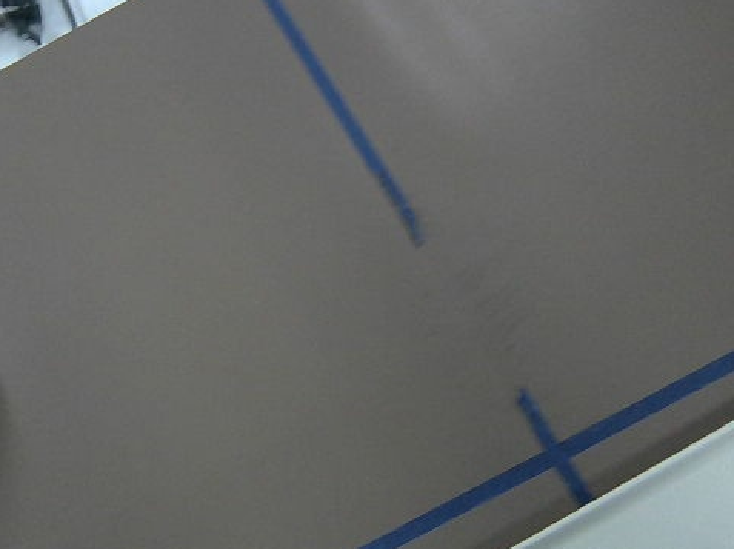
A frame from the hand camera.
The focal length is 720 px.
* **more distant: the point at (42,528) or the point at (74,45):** the point at (74,45)
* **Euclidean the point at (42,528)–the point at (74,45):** 32.1 centimetres
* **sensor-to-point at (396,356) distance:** 42.7 centimetres
